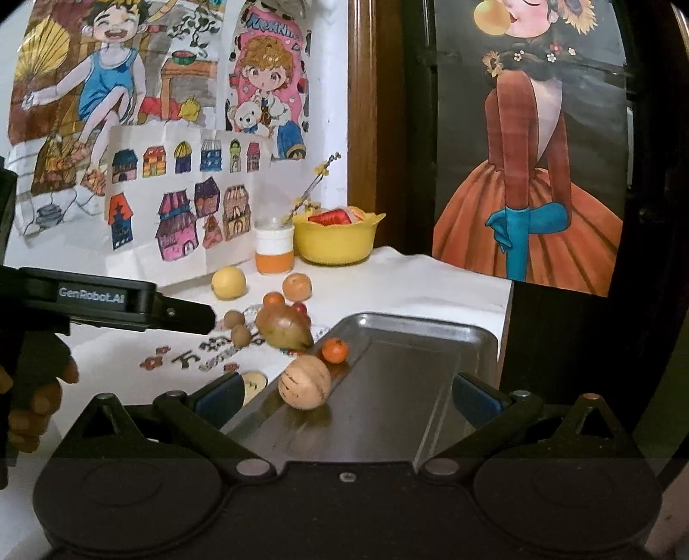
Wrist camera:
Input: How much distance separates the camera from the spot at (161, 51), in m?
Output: ~0.334 m
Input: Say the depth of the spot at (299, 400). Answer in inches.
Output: ~10.4 in
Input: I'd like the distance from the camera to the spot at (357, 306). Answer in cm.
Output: ~50.9 cm
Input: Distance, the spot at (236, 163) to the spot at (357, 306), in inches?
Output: ~13.9 in
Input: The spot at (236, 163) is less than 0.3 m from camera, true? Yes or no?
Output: No
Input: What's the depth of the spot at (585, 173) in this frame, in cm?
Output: ~67.5 cm
